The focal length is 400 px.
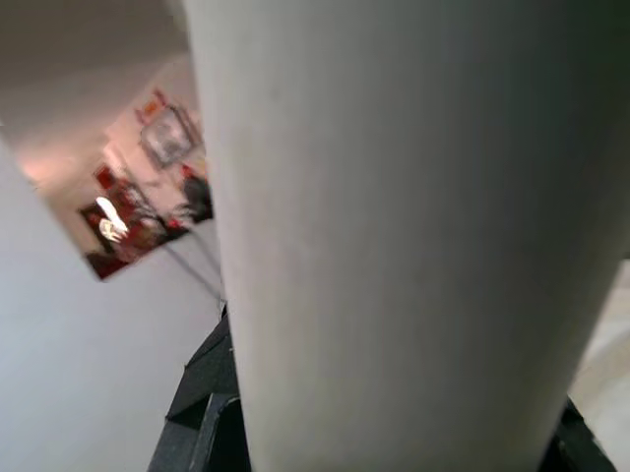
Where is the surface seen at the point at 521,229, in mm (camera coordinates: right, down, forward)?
(23, 0, 44)

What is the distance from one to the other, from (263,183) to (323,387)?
0.096 feet

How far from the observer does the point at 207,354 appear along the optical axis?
0.077m

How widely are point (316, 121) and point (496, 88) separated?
18 millimetres

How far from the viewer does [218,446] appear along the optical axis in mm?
60

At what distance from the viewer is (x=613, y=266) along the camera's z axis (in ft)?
0.165

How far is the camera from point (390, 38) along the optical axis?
39 millimetres

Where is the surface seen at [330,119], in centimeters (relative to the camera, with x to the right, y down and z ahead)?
(0.2, -1.2, 4.2)

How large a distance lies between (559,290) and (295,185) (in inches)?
1.35

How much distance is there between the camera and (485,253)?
0.045 metres

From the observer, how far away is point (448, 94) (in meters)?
0.040

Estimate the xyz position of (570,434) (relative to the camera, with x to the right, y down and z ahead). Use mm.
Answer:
(41, 32, 63)

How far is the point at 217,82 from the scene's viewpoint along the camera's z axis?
4.7cm

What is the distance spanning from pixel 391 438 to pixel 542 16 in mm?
55

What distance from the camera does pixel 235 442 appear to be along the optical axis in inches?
2.50

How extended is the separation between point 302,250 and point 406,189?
0.014 meters

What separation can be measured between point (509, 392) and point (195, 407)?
0.048 metres

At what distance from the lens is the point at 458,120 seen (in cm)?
4.0
